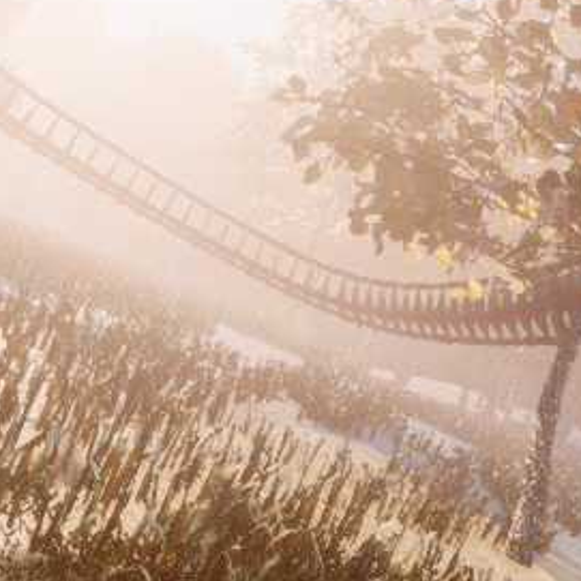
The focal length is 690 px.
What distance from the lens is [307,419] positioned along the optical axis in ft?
79.1

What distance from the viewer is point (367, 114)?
17383 millimetres

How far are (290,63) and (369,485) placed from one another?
4020 centimetres

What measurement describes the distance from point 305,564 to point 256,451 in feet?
10.5

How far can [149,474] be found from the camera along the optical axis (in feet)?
34.6

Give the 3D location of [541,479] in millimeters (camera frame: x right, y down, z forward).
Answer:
(6845, 5123, 17585)

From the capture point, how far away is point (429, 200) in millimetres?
16739

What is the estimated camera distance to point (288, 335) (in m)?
52.5

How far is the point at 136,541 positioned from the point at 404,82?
14.6 metres

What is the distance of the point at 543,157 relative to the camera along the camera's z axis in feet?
58.1

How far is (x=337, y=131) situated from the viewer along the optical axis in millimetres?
19204

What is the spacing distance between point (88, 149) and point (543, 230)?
171 feet

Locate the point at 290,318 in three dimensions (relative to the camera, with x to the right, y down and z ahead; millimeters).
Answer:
(153, 2514, 52519)

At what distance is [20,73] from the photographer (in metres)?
70.3

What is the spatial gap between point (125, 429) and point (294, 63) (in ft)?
143

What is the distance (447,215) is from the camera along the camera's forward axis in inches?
644

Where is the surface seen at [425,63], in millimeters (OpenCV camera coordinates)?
(9292, -14445, 50164)
